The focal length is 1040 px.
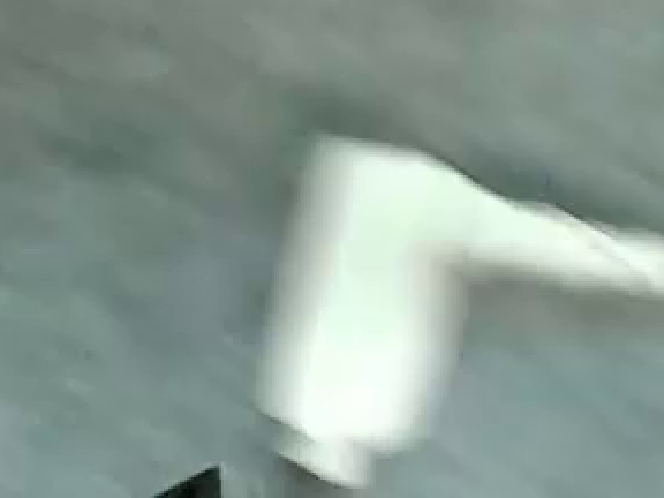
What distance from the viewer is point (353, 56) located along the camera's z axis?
0.198 metres

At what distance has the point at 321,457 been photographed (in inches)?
7.45

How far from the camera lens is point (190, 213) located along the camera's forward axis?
0.661 ft

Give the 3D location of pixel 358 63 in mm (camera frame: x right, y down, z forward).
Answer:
(5, -34, 198)

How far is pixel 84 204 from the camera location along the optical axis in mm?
207

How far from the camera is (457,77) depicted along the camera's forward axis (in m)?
0.193

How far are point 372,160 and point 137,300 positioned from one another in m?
0.053

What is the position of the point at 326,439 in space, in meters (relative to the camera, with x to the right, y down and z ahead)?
(-0.001, 0.035, 0.189)

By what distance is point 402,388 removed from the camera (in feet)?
0.617

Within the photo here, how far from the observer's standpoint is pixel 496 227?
0.616ft

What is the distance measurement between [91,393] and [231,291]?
0.115ft

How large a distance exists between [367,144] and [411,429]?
5.3cm

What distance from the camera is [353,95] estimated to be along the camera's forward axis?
19.7 centimetres

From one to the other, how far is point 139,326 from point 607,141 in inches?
3.64

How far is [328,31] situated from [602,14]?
0.049 metres

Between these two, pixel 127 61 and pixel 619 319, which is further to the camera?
pixel 127 61

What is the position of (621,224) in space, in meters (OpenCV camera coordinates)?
(0.049, -0.004, 0.183)

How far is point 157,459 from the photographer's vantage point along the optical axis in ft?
0.645

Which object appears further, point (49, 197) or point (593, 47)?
point (49, 197)

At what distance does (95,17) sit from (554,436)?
12.1cm
